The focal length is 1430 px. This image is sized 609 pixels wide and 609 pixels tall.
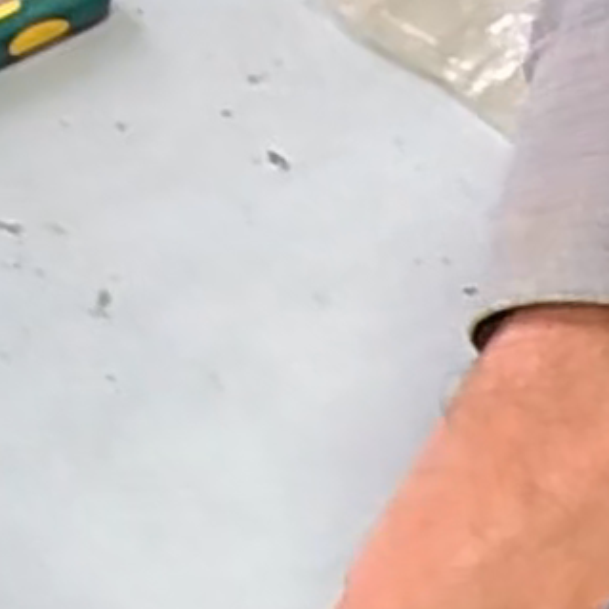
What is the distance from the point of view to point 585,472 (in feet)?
0.776

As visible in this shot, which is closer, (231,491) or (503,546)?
(503,546)

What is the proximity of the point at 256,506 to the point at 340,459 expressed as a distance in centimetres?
3.7

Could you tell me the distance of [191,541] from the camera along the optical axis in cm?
48.7

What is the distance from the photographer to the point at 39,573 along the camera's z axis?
0.474 meters

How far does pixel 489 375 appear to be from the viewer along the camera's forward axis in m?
0.259

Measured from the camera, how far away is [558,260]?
10.06 inches

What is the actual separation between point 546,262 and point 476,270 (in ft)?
1.012

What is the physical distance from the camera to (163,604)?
0.470 m

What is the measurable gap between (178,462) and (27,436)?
0.055m

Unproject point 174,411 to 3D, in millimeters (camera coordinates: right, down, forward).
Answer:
(-47, 39, 521)

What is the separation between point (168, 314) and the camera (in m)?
0.543

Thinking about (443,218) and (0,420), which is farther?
(443,218)

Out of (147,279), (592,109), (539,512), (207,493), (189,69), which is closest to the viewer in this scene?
(539,512)

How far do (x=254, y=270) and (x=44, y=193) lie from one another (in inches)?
3.55

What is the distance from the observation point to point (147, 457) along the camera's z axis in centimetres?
50.6

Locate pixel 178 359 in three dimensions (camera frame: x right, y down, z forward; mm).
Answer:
(-47, 21, 534)

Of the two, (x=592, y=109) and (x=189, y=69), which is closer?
(x=592, y=109)

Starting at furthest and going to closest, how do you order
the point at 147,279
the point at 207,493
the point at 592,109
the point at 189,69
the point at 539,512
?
the point at 189,69 → the point at 147,279 → the point at 207,493 → the point at 592,109 → the point at 539,512

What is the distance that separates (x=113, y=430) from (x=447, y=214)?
0.165 meters

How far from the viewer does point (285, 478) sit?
0.508 meters

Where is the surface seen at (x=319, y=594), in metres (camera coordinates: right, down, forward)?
(0.005, 0.097, 0.476)

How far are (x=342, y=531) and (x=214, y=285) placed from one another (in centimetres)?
11.5
